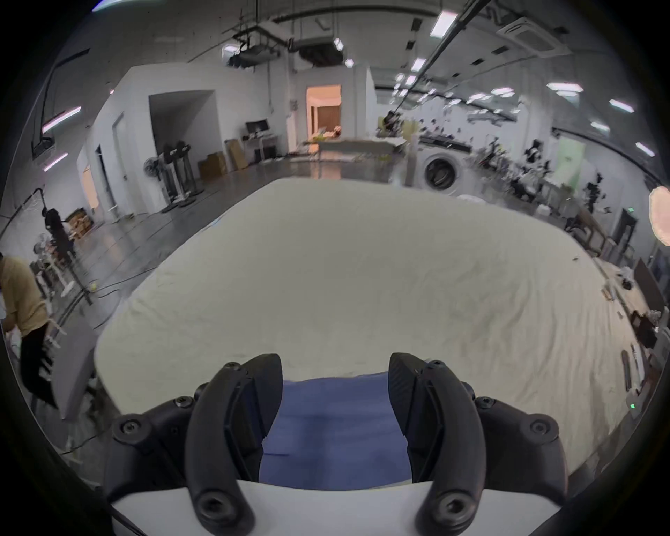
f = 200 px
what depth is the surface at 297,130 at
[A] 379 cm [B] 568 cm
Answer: [B]
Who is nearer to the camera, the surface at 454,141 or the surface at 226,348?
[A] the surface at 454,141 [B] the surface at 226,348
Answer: [B]
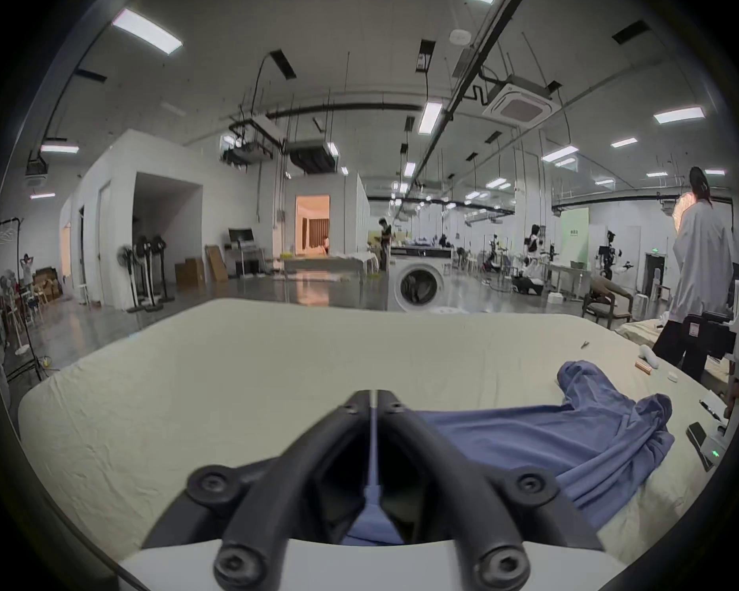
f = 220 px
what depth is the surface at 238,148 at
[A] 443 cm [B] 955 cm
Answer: [A]
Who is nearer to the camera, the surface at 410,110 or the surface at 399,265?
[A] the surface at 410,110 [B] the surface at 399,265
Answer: [B]
